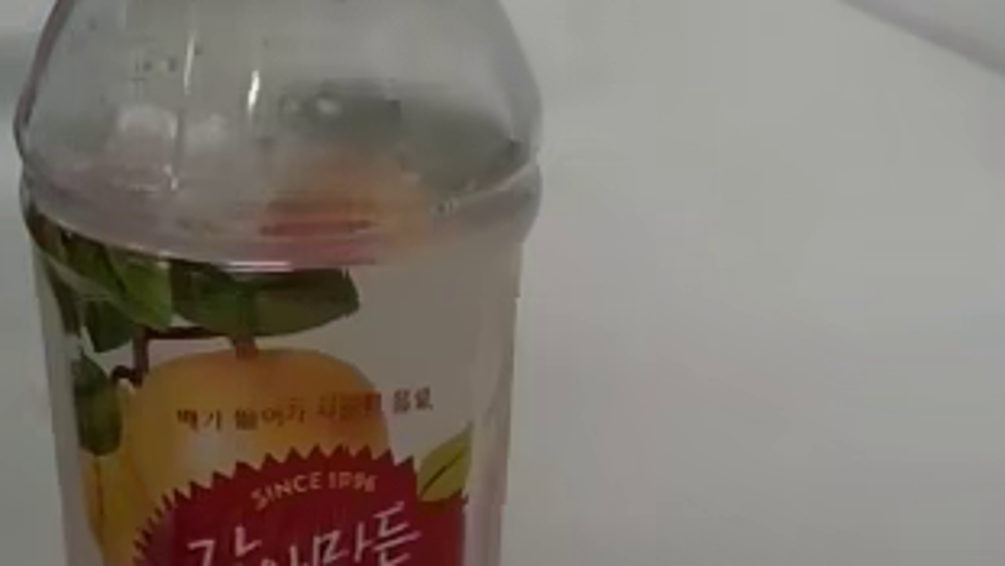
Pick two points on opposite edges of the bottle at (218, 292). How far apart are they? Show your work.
True span ≈ 5.8 cm
Opposite edges: (43, 292), (515, 292)
Apparent span = 515 - 43 = 472 px
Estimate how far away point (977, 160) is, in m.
0.570
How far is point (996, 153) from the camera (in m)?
0.574
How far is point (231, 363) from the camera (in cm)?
14.5
